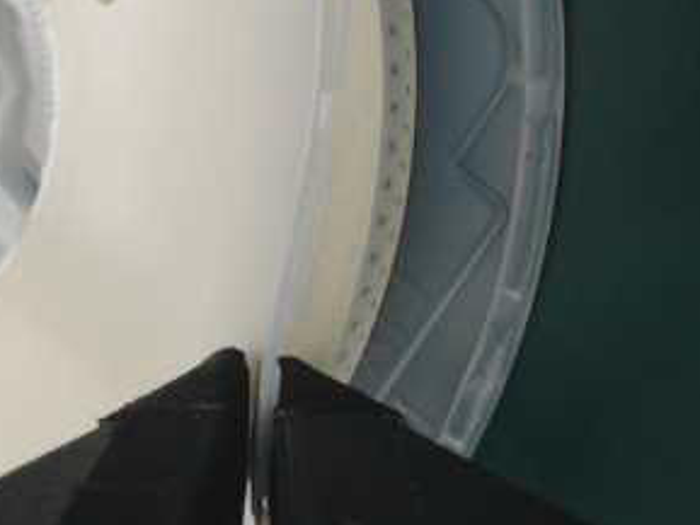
### I want to know how far the surface at [497, 252] is from the camera. Give it in mm. No need to be exact.
175 mm

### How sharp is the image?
Soft and somewhat blurry

### How far away does the reel at [127, 107] sit from the point where this was shot in mm? No need to be exact.
184 mm

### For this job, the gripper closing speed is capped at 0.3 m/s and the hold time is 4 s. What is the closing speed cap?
The closing speed is capped at 0.3 m/s.

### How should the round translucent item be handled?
Grip it gently so the thin plastic doesn't bend or crack.

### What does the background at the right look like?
Plain, very dark green

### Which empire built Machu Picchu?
The Inca Empire

